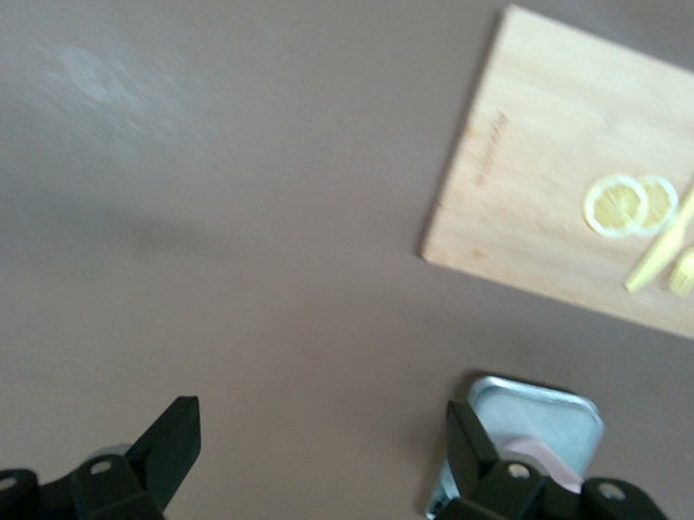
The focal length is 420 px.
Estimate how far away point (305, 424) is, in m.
0.475
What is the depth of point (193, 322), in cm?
44.1
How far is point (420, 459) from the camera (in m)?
0.493
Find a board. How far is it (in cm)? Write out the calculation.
Pixel: (572, 108)
Opposite edges: (555, 298), (630, 50)
Span in the image = √((630 - 555)² + (298 - 50)²) = 259 px
Actual span ≈ 24.5 cm
Distance = focal length · actual span / span in the image = 420 · 24.5 / 259 = 39.7 cm
